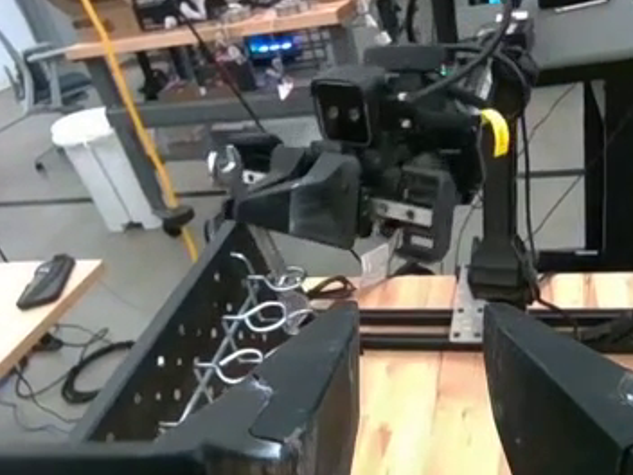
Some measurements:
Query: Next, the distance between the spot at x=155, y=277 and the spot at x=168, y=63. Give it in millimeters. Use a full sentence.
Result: The spot at x=155, y=277 and the spot at x=168, y=63 sit about 1204 millimeters from each other.
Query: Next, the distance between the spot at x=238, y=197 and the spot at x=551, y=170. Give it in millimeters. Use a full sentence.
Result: The spot at x=238, y=197 and the spot at x=551, y=170 sit about 2784 millimeters from each other.
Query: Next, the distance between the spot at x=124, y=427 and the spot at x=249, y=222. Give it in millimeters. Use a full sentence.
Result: The spot at x=124, y=427 and the spot at x=249, y=222 sit about 125 millimeters from each other.
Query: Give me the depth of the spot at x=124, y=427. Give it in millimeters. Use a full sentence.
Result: Measured from the camera, the spot at x=124, y=427 is 290 millimeters away.
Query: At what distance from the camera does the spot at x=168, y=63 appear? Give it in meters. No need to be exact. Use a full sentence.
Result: In camera coordinates, the spot at x=168, y=63 has a depth of 3.25 meters.
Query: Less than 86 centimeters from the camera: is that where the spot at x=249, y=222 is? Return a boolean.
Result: True
